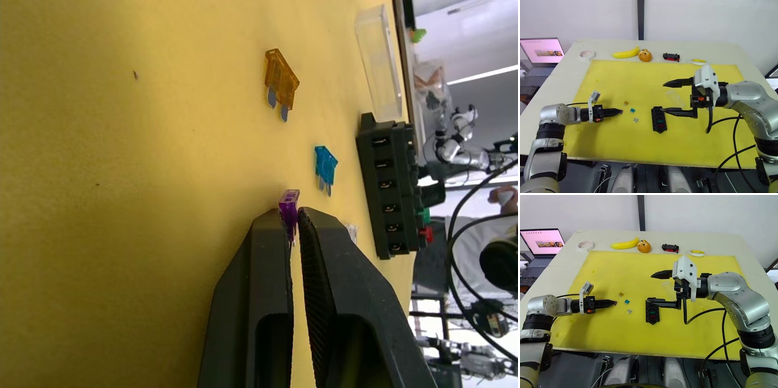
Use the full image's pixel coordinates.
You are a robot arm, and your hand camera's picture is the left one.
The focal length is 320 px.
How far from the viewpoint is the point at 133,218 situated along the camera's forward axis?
62 millimetres

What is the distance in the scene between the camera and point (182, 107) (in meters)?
0.077

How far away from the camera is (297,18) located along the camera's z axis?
0.148 metres

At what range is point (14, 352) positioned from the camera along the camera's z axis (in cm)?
4.5

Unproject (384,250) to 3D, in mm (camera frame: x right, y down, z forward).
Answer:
(92, 45, 228)

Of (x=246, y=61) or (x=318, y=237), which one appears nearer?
(x=318, y=237)

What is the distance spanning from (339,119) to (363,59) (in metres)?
0.116

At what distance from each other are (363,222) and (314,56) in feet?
0.360

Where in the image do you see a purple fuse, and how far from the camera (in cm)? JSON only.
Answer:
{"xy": [289, 206], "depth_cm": 10.0}

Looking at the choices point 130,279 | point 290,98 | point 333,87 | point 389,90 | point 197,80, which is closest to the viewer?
point 130,279

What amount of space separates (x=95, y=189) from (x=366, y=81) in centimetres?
26.9

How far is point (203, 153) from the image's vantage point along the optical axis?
0.081m

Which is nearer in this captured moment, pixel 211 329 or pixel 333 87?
pixel 211 329

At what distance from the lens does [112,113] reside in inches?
2.38

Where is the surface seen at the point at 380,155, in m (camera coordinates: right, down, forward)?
(0.082, -0.022, 0.212)

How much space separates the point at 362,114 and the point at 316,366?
20.3cm

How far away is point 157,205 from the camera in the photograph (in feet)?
0.220

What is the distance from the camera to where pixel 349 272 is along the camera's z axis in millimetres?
64
